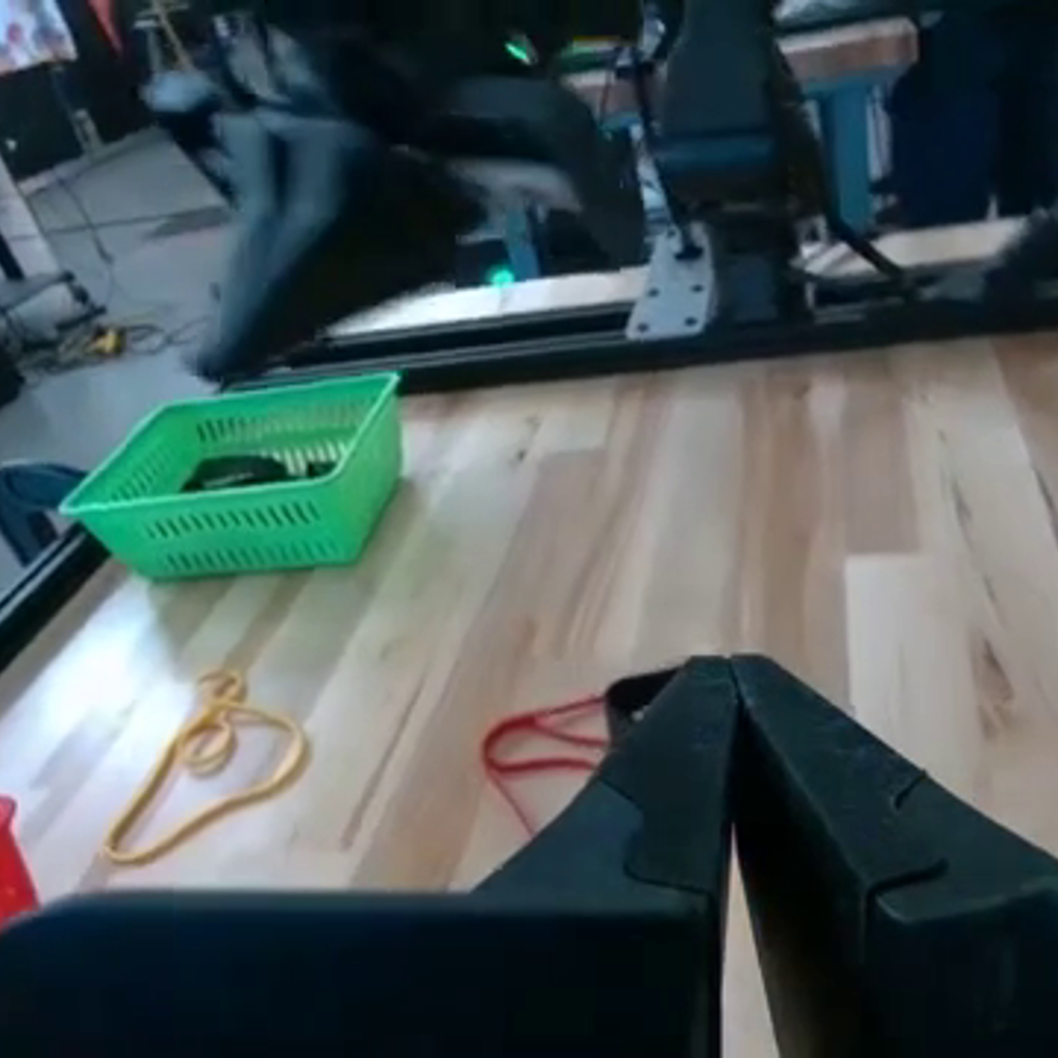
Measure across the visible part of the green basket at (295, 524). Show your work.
True span: about 16.4 cm
Edges: (64, 502), (397, 465)
Span in pixels = sqrt((397 - 64)^2 + (502 - 465)^2) = 335 px
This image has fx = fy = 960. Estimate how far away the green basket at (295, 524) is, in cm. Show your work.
Distance from the camera = focal length * true span / span in pixels = 960 * 16.4 / 335 = 47.0 cm
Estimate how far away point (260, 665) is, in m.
0.432
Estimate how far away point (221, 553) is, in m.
0.484
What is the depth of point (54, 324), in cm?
365.7
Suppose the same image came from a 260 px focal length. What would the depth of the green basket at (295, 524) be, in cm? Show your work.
Distance from the camera = focal length * true span / span in pixels = 260 * 16.4 / 335 = 12.7 cm
